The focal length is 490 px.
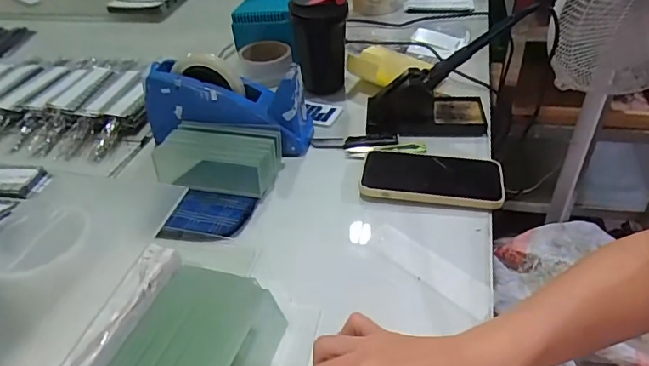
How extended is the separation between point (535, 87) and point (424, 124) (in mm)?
816

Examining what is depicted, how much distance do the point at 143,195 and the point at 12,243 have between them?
118 millimetres

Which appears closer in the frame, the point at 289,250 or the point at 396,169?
the point at 289,250

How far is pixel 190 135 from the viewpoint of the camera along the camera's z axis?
60.8cm

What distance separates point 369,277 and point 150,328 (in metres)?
0.209

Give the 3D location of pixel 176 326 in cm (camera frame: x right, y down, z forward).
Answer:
(-12.1, 11.7, 39.5)

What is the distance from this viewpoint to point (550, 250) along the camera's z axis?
1.022 m

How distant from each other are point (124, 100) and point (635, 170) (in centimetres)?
150.1

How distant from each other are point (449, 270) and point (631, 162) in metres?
1.321

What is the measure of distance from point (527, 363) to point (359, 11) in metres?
0.876

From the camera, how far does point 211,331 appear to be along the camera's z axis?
1.316ft

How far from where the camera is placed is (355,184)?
60.3cm

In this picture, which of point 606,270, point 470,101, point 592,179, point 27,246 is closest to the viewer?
point 606,270

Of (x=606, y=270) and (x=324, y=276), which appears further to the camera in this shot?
(x=324, y=276)

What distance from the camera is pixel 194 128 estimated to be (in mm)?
622

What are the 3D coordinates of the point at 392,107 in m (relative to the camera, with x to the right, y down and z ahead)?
(0.093, -0.103, 0.667)

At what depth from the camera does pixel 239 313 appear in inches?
16.23

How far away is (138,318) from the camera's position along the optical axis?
15.25 inches

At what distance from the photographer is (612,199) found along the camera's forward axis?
1.545 meters

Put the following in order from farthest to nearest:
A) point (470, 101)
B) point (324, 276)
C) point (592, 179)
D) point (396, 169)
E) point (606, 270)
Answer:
point (592, 179) → point (470, 101) → point (396, 169) → point (324, 276) → point (606, 270)

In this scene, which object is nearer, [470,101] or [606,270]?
[606,270]

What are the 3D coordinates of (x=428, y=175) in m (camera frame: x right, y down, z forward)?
(0.129, -0.009, 0.600)

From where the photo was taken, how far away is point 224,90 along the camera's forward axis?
619mm
